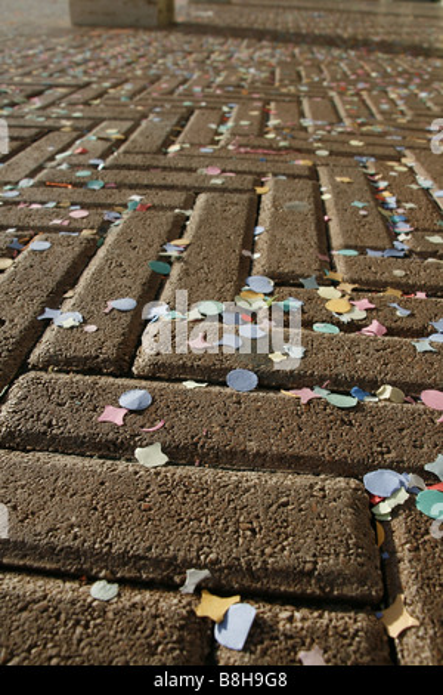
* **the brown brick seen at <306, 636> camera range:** 35.3 cm
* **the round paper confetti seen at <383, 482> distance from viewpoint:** 41.7 cm
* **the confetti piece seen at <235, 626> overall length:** 2.1 cm
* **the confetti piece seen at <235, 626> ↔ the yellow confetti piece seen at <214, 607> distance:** 1.3 cm
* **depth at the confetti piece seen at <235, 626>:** 35.5 cm
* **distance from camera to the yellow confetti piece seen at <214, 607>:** 36.2 cm
